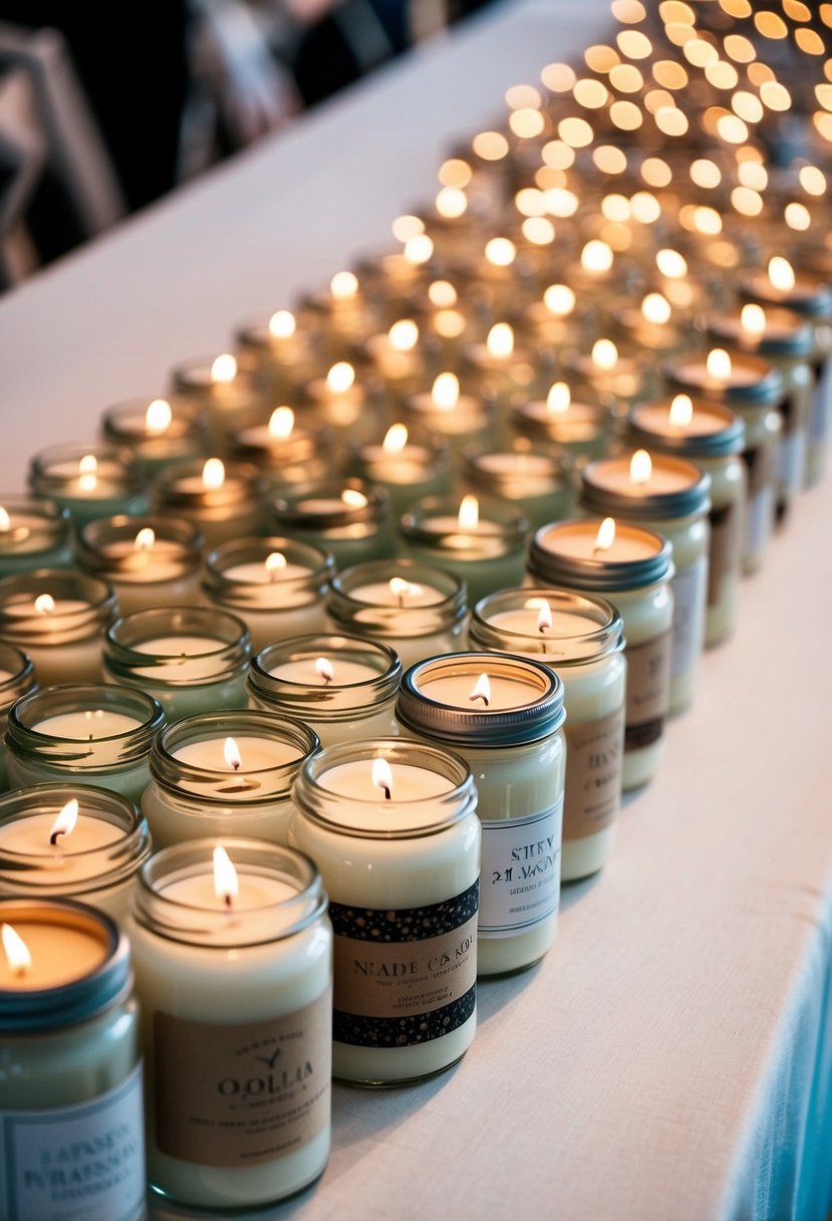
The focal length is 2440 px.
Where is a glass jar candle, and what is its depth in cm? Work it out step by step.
Pixel: (234, 1022)
Endpoints: (231, 839), (238, 1205)
Apparent size = sqrt((238 - 231)**2 + (1205 - 839)**2) = 366 px
Physical size ~ 12.7 cm
Distance from the camera = focal length * physical size / apparent size = 2440 * 12.7 / 366 = 84.7 cm
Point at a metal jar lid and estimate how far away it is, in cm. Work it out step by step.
Pixel: (480, 716)
Endpoints: (397, 700), (562, 704)
Apparent size = sqrt((562 - 397)**2 + (704 - 700)**2) = 165 px
Physical size ~ 6.5 cm
Distance from the camera = focal length * physical size / apparent size = 2440 * 6.5 / 165 = 96.1 cm
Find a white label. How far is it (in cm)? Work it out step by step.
Pixel: (520, 872)
Endpoints: (502, 936), (561, 795)
Apparent size = sqrt((561 - 502)**2 + (936 - 795)**2) = 153 px
Physical size ~ 6.2 cm
Distance from the camera = focal length * physical size / apparent size = 2440 * 6.2 / 153 = 98.9 cm
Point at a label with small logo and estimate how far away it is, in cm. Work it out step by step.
Pixel: (243, 1085)
Endpoints: (157, 1114), (331, 1057)
Apparent size = sqrt((331 - 157)**2 + (1114 - 1057)**2) = 183 px
Physical size ~ 6.4 cm
Distance from the camera = focal length * physical size / apparent size = 2440 * 6.4 / 183 = 85.3 cm
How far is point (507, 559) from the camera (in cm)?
118.0
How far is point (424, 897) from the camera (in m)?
0.900
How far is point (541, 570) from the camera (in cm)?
113.4
